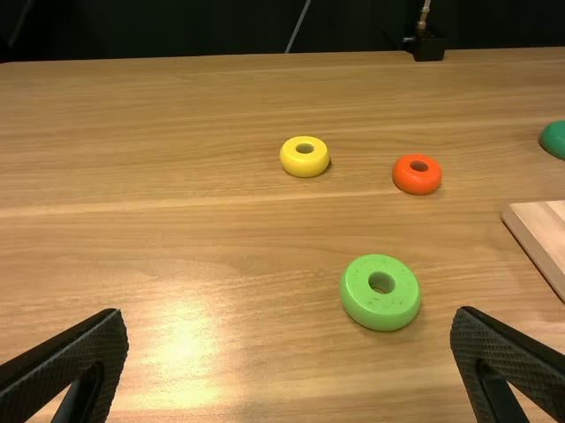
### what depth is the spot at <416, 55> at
Looks like 21.2 inches.

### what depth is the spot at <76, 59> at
Looks like 21.8 inches.

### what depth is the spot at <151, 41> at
Looks like 21.5 inches.

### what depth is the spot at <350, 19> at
Looks like 21.9 inches.

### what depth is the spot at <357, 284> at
Looks like 8.8 inches.

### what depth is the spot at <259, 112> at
Looks like 16.7 inches.

